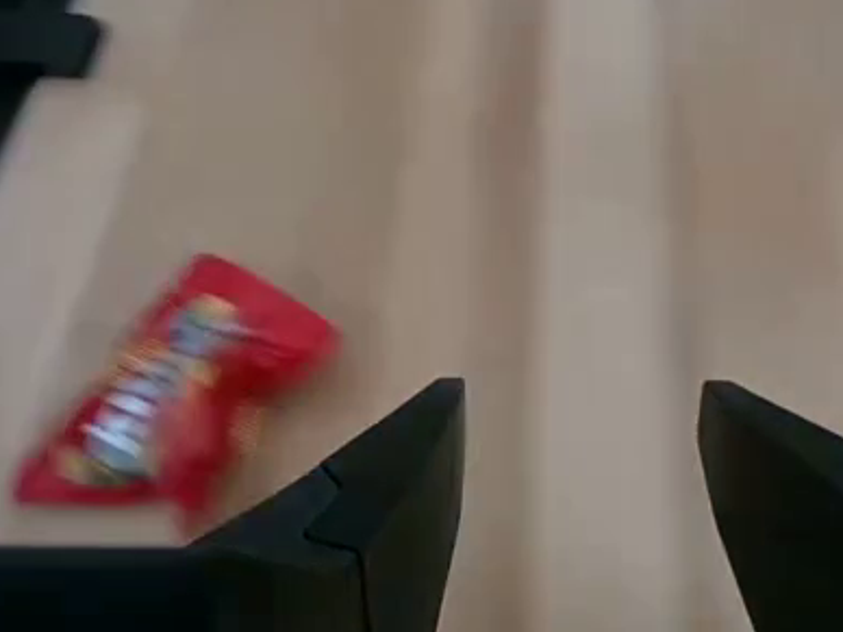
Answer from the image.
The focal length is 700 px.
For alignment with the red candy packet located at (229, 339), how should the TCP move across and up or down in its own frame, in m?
The alignment correction needed for the red candy packet located at (229, 339) in the tool frame is 0.092 m left and 0.028 m down.
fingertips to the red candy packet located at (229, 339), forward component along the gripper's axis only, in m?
0.080 m along the approach axis.
